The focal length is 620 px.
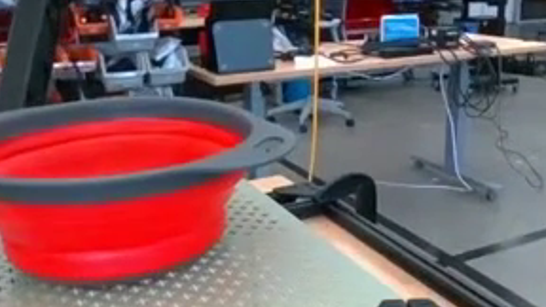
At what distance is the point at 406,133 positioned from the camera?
429.9cm

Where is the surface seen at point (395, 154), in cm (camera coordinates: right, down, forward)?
(79.7, 1.0, 386.8)

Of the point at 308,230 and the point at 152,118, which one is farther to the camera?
the point at 152,118

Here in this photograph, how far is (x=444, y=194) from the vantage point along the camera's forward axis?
3.196m

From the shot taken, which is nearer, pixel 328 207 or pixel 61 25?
pixel 61 25

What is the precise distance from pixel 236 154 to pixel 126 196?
66 millimetres

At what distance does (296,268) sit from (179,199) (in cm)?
8.8

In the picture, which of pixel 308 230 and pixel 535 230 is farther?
pixel 535 230

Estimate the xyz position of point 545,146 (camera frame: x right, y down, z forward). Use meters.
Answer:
(1.806, -0.048, 3.855)

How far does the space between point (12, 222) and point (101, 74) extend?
6.628 feet

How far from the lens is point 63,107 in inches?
18.92

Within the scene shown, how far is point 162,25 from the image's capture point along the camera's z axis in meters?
2.380

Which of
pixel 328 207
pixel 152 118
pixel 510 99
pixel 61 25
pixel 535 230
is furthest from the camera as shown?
pixel 510 99

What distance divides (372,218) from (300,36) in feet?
7.480

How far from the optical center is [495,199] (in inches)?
120.67

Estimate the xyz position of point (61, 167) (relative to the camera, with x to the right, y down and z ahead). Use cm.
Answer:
(-15.3, 1.2, 46.6)

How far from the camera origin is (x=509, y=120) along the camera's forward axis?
14.688 ft

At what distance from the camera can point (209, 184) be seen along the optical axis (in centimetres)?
35.5

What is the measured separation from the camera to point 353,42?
9.816 ft

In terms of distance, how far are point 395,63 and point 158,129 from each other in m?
2.259

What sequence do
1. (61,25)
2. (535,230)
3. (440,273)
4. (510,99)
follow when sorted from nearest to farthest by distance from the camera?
(440,273)
(61,25)
(535,230)
(510,99)

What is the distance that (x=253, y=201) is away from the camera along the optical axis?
49.7 centimetres

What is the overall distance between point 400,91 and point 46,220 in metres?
5.276
